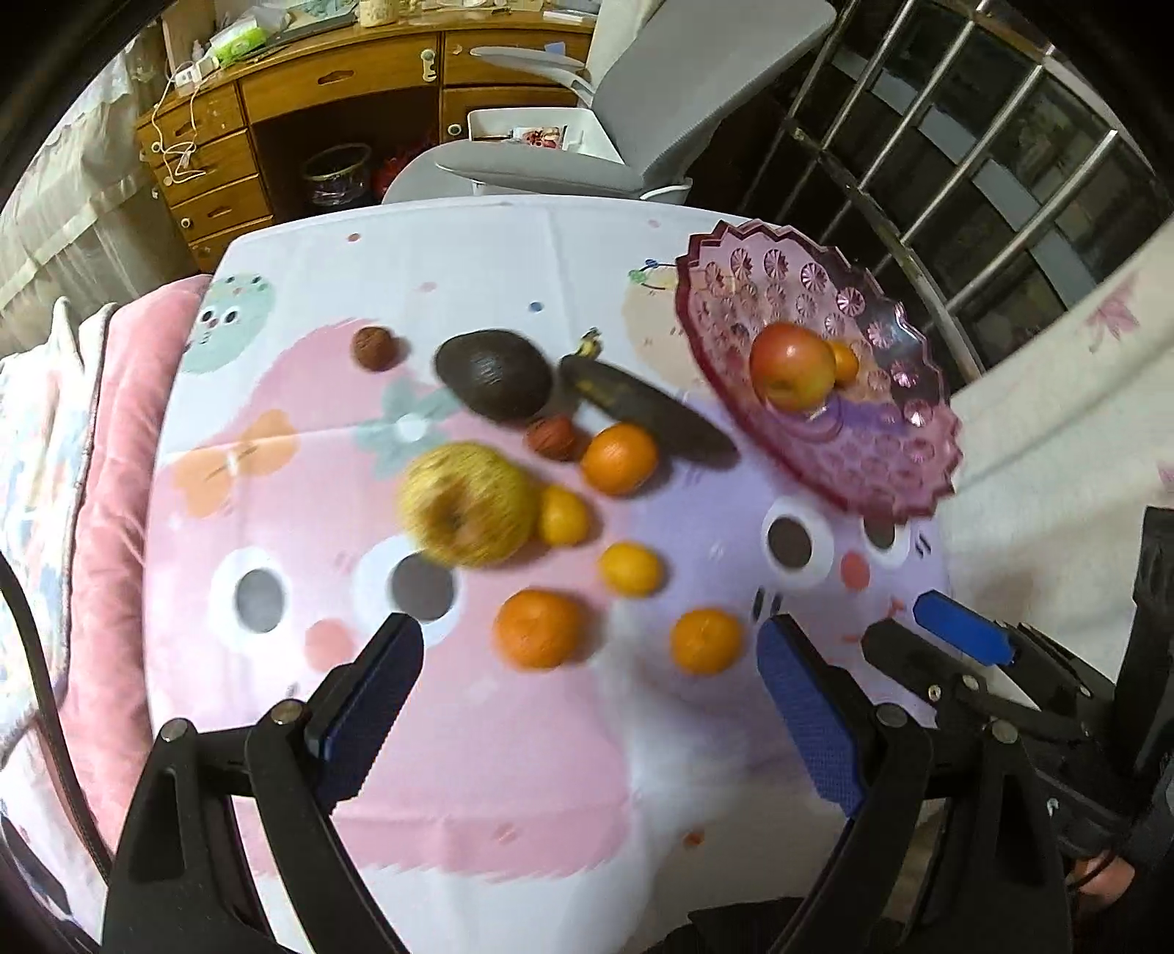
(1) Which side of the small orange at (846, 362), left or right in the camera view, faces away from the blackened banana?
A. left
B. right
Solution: B. right
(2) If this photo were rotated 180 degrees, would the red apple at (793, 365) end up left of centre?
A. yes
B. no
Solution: A. yes
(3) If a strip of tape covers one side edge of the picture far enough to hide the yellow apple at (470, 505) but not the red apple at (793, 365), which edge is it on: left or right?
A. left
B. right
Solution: A. left
